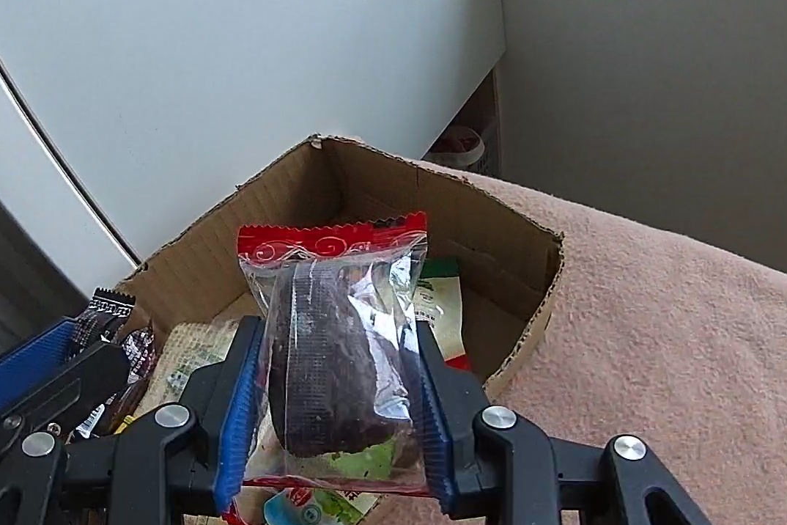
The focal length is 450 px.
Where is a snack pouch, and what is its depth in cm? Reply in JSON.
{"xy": [333, 290], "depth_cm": 10.5}
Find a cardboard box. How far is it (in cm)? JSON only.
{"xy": [328, 181], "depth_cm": 28.6}
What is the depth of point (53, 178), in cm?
21.0
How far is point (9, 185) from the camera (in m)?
0.19
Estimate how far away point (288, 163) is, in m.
0.27
